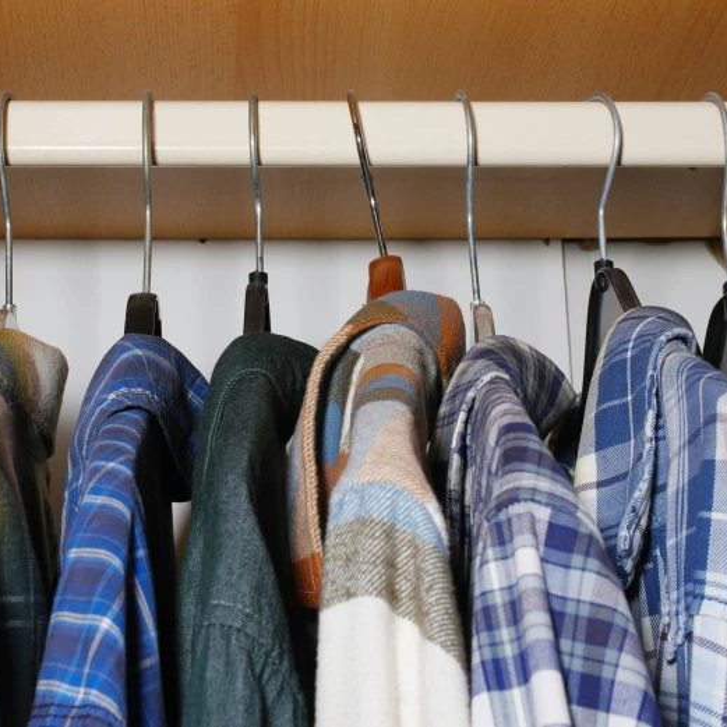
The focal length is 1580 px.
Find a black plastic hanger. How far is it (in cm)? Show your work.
Pixel: (606, 272)
Endpoints: (581, 409), (614, 102)
Apparent size = sqrt((614 - 581)**2 + (409 - 102)**2) = 309 px
Real size ~ 15.4 cm
Distance from the camera = focal length * real size / apparent size = 1580 * 15.4 / 309 = 78.7 cm
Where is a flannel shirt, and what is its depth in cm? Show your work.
Pixel: (530, 554)
Endpoints: (477, 345), (578, 724)
Apparent size = sqrt((578 - 477)**2 + (724 - 345)**2) = 392 px
Real size ~ 15.1 cm
Distance from the camera = focal length * real size / apparent size = 1580 * 15.1 / 392 = 60.9 cm
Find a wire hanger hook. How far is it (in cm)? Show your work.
Pixel: (609, 169)
Endpoints: (603, 261), (610, 96)
Apparent size = sqrt((610 - 603)**2 + (261 - 96)**2) = 165 px
Real size ~ 8.1 cm
Distance from the camera = focal length * real size / apparent size = 1580 * 8.1 / 165 = 77.6 cm
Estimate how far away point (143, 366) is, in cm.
70.3
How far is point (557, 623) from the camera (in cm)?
60.4
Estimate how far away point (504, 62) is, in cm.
89.9
